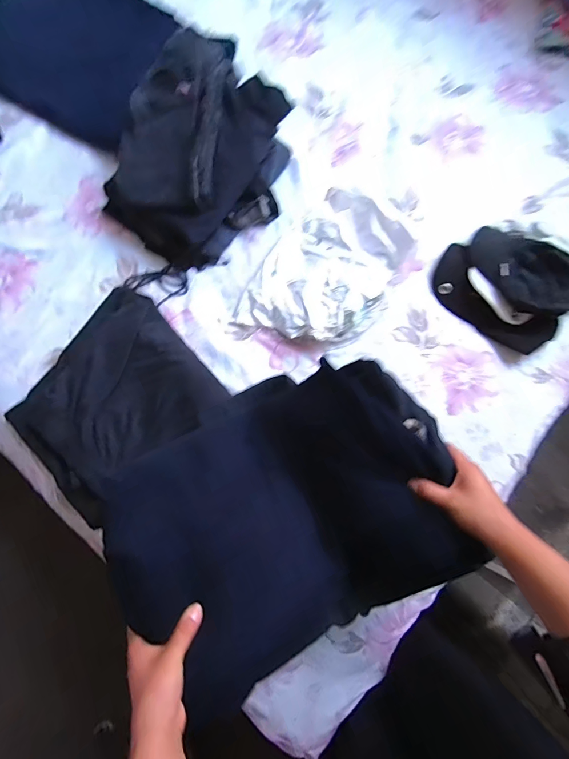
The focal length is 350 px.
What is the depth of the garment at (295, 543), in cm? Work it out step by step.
Opposite edges: (126, 620), (440, 433)
Physical size ≈ 49.1 cm
Apparent size = sqrt((440 - 126)^2 + (620 - 433)^2) = 365 px
Distance from the camera = focal length * physical size / apparent size = 350 * 49.1 / 365 = 47.1 cm
